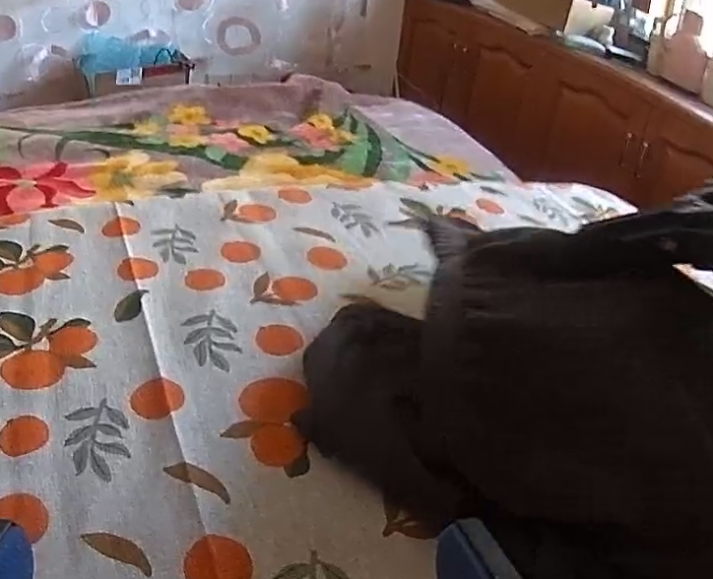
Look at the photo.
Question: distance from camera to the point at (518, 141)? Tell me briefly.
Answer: The point at (518, 141) is at a depth of 181.2 cm.

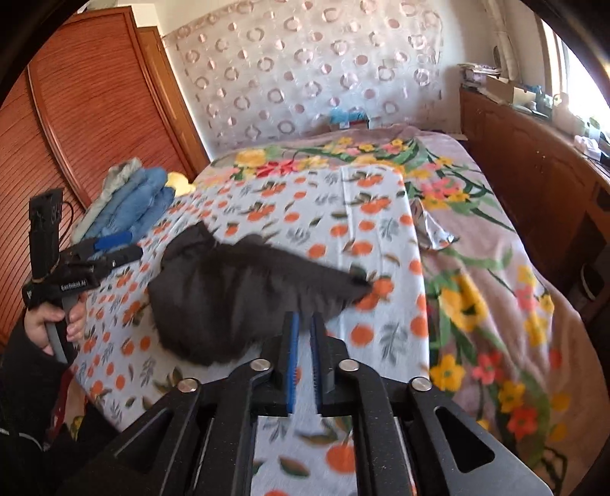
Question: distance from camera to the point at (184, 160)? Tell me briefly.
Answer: The point at (184, 160) is at a depth of 123.6 cm.

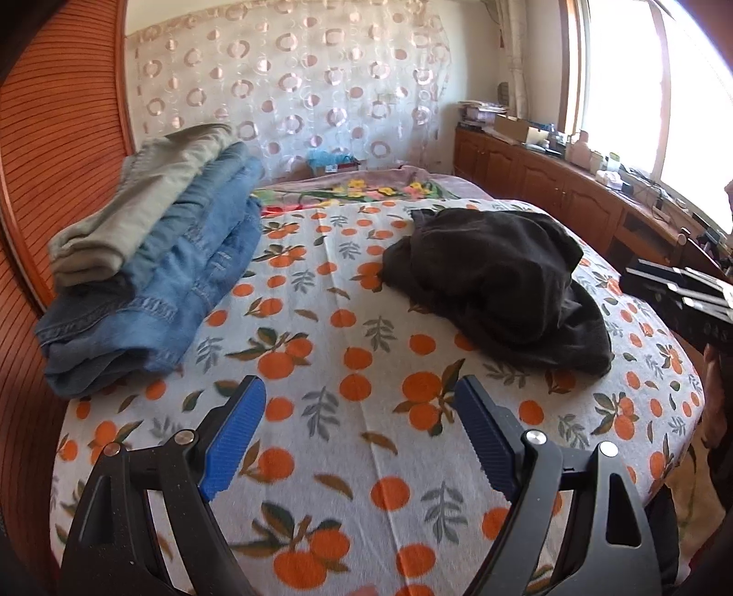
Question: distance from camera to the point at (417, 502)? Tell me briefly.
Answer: The point at (417, 502) is at a depth of 12.4 cm.

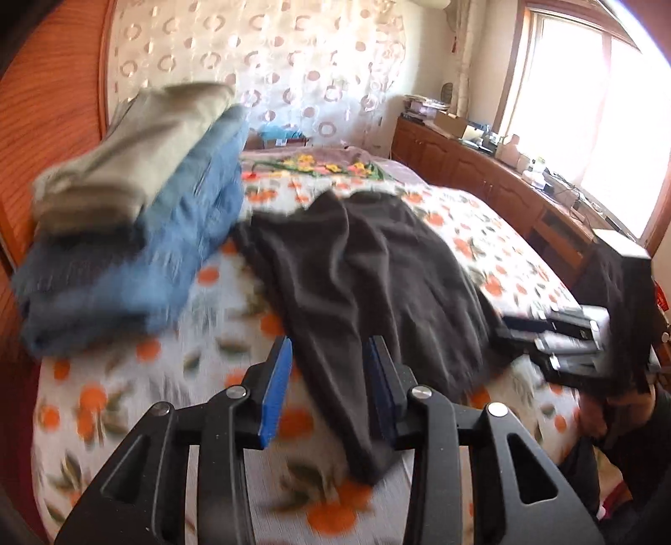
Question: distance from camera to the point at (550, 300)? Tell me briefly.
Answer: The point at (550, 300) is at a depth of 27.3 cm.

